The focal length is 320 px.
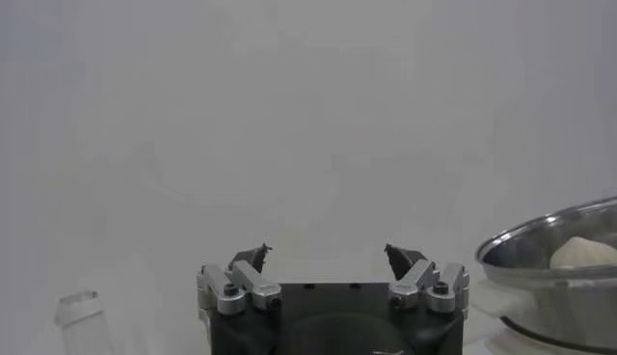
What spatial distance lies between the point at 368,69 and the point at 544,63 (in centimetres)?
38.2

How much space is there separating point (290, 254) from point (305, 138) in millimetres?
241

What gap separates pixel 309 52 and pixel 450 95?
1.027 feet

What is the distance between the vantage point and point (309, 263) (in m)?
0.656

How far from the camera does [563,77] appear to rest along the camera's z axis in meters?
0.674

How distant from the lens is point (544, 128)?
66.4 centimetres

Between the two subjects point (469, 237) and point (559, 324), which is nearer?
point (559, 324)

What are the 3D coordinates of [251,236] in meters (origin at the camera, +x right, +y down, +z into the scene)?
(-0.122, 0.119, 0.654)

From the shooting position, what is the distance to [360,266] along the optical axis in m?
0.655

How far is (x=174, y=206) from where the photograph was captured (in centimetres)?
64.6

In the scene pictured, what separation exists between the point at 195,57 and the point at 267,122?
0.201m

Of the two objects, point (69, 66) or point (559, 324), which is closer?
point (559, 324)

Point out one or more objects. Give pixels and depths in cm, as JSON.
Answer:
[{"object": "baozi", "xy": [583, 253], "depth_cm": 39.0}]

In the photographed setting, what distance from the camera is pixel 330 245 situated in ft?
2.152

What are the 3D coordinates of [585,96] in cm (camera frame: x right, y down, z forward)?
(58.6, -17.4, 66.7)

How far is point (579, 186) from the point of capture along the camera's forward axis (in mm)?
649

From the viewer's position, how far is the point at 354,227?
2.156 ft
